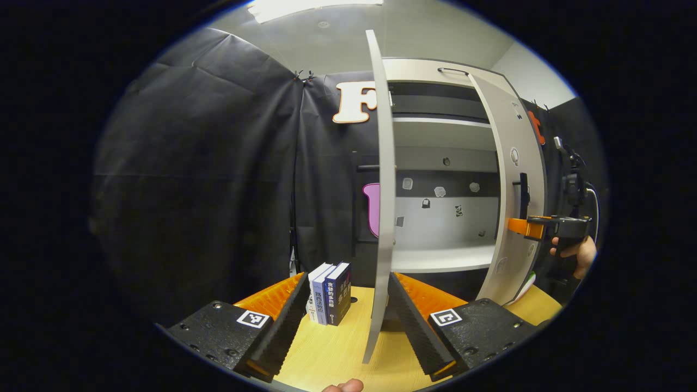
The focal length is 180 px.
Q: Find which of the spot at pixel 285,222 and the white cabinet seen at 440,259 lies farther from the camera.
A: spot at pixel 285,222
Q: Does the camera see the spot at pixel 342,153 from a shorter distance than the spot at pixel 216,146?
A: no
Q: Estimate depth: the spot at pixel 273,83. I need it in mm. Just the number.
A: 575
